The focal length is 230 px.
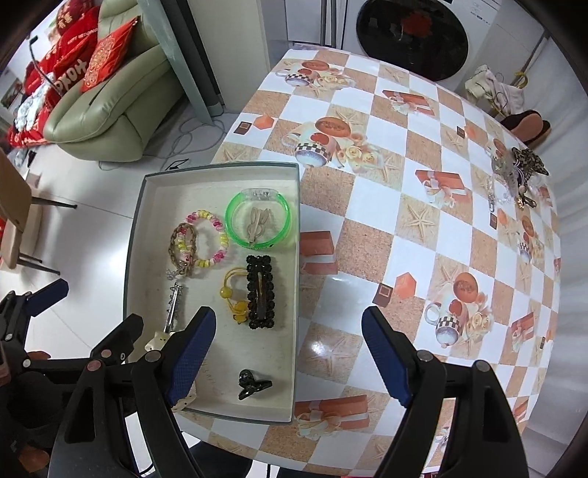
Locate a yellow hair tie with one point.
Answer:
[233, 296]

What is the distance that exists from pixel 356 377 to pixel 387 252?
0.514 feet

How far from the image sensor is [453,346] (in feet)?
0.751

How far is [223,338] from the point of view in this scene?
24.3 cm

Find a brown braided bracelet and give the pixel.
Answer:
(182,250)

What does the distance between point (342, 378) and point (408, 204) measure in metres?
0.239

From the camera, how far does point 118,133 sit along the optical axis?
0.611 metres

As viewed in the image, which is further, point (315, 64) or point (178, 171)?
point (315, 64)

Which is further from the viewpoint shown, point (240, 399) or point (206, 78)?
point (206, 78)

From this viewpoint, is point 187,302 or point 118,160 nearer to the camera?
point 187,302

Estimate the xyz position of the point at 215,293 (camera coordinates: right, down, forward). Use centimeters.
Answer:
(-8.5, 5.0, 25.4)

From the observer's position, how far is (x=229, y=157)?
29.7cm

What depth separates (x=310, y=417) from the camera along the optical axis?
22.3 centimetres

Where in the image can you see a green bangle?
(259, 219)

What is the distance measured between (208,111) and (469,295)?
46.03 inches

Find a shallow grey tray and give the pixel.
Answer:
[298,279]

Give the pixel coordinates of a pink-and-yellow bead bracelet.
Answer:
(208, 239)

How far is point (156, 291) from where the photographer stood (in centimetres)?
25.7

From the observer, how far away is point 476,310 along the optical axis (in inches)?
9.30

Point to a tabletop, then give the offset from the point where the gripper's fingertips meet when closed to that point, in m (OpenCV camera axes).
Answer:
(404, 228), offset (0.150, -0.066, 0.137)

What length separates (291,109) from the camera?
0.313 metres

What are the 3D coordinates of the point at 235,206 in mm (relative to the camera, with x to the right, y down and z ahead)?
(-65, -54, 271)

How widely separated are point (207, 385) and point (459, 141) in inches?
21.97
